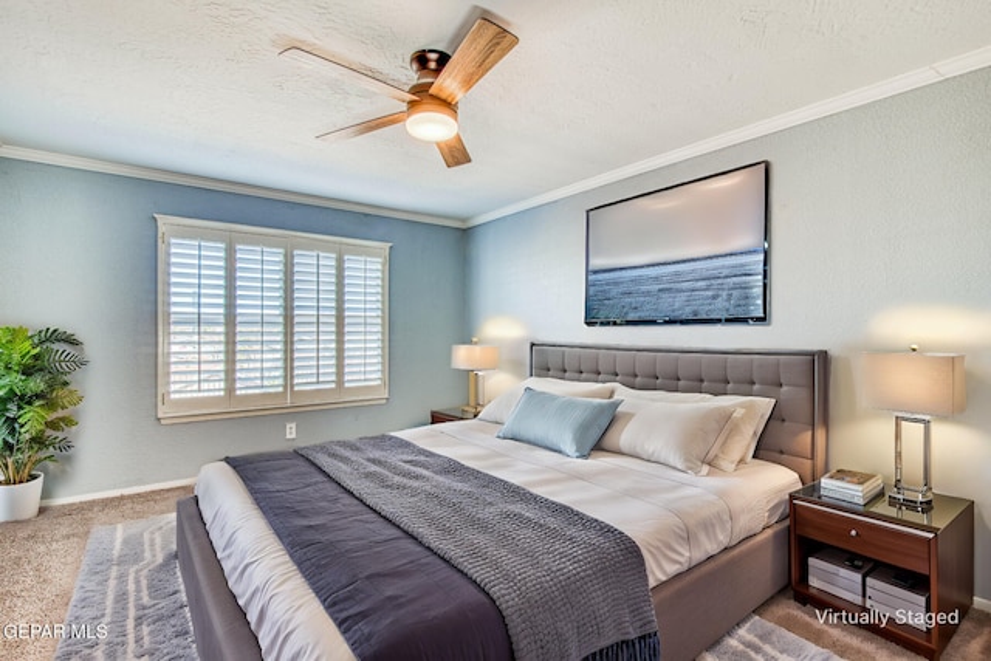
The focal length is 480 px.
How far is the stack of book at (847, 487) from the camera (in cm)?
223.6
